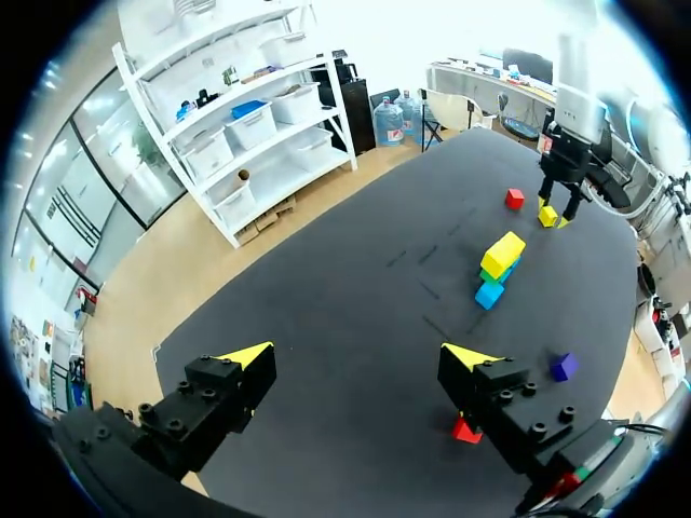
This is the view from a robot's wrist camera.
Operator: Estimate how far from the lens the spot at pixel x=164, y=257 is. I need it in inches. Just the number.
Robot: 64.1
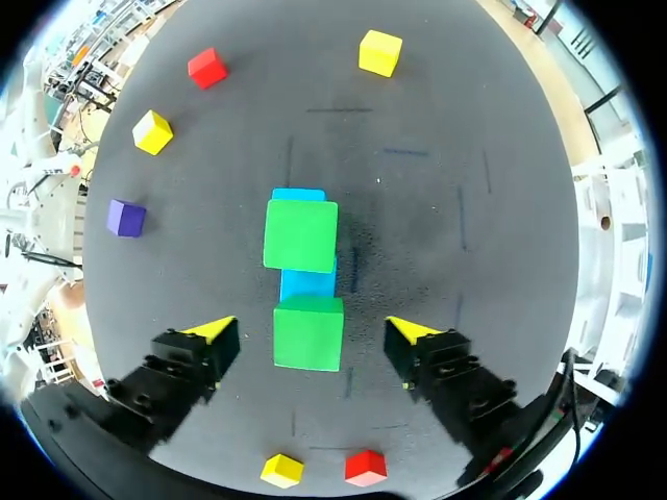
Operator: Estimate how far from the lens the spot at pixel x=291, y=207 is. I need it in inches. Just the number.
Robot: 3.6
